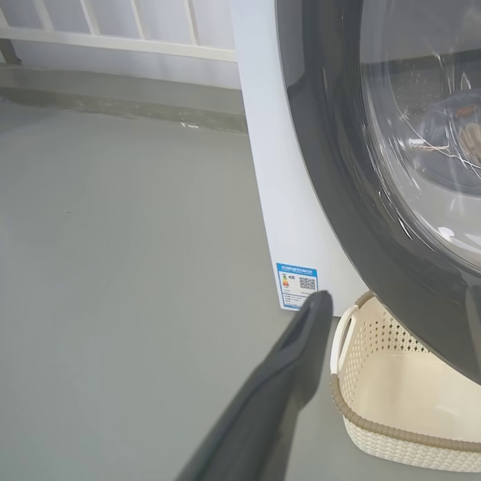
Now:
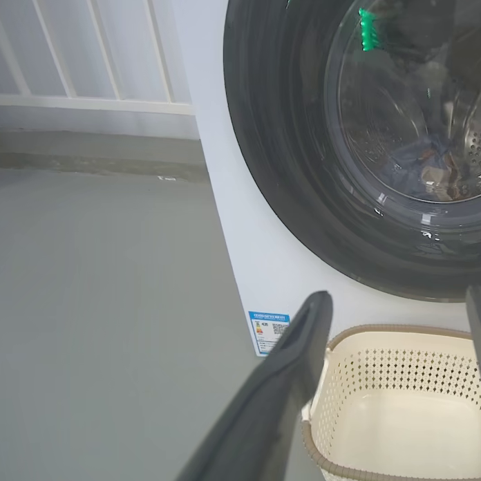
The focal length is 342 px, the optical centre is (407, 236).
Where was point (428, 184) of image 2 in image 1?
[467, 144]
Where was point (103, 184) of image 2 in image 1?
[126, 128]
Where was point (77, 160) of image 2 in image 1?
[100, 101]
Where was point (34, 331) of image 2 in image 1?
[63, 269]
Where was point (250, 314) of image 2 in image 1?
[278, 266]
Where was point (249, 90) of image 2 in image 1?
[299, 26]
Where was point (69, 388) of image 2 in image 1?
[99, 325]
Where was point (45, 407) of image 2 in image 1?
[76, 342]
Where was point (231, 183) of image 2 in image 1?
[268, 129]
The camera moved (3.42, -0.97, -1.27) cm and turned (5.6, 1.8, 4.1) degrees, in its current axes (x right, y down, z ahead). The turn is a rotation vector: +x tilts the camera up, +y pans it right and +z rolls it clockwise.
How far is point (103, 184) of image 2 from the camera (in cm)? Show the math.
In image 1: (126, 128)
Lens distortion: too large to triangulate
Depth by eye ~ 110.2 cm
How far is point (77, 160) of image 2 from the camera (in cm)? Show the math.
In image 1: (100, 101)
Lens distortion: too large to triangulate
Depth by eye ~ 105.3 cm
